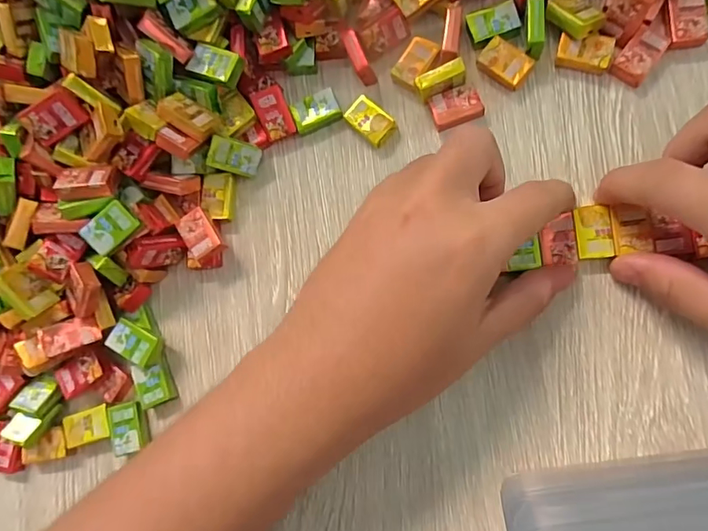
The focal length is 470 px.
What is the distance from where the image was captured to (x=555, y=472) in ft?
0.701

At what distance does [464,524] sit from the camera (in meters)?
0.220

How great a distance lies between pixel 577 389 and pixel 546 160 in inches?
4.46

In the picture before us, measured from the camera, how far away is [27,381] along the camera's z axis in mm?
270

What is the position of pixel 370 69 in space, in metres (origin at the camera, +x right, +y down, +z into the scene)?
(0.009, -0.106, 0.256)

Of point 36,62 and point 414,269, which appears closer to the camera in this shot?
point 414,269

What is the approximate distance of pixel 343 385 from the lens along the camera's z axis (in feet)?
0.585

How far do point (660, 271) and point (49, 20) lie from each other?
0.310 metres

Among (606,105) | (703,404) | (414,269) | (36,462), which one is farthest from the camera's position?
(36,462)

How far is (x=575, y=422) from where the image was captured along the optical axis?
0.214 metres

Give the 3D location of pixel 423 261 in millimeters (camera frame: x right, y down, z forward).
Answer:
(26, -1, 175)

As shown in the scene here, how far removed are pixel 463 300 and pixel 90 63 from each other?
204 millimetres

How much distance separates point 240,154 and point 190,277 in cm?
7.4

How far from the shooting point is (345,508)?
9.21 inches

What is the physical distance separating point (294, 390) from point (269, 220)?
115mm

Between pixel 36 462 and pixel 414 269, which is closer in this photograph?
pixel 414 269

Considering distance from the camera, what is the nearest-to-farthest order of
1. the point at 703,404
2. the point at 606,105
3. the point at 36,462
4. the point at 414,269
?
1. the point at 414,269
2. the point at 703,404
3. the point at 606,105
4. the point at 36,462

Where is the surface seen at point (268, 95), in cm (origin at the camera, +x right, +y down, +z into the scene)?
(-4.5, -9.1, 25.7)

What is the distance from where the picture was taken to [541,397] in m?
0.219

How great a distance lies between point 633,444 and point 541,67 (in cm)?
19.0

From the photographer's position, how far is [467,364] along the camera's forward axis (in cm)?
19.2

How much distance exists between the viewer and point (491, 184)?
0.211 meters

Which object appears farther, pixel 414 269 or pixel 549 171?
pixel 549 171
